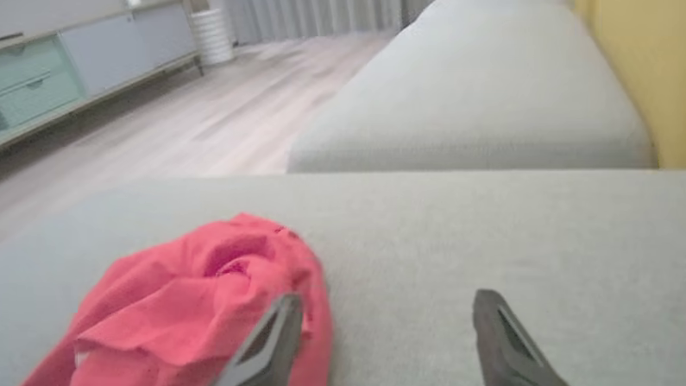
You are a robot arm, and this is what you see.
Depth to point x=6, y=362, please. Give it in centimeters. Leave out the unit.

32.1

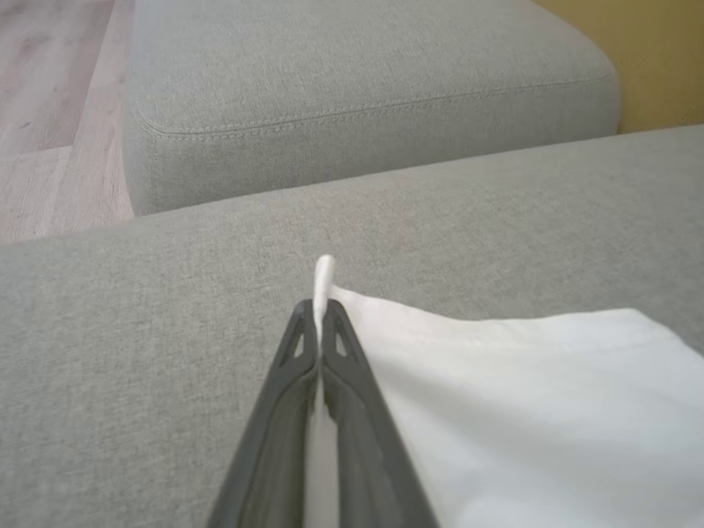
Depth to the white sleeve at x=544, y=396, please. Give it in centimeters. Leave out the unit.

11.6

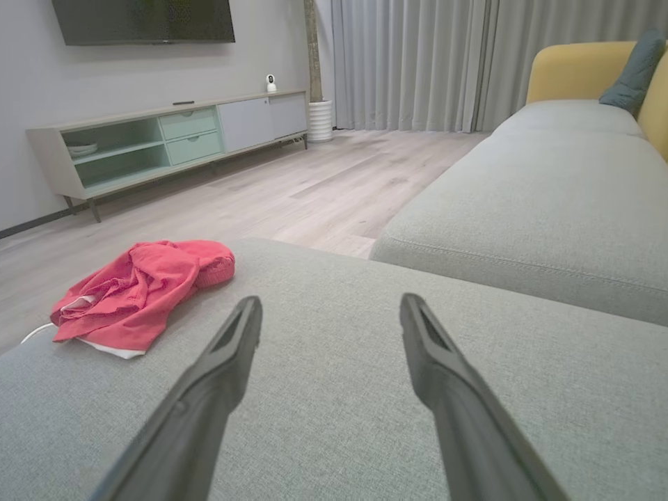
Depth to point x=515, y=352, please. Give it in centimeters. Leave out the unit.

29.4

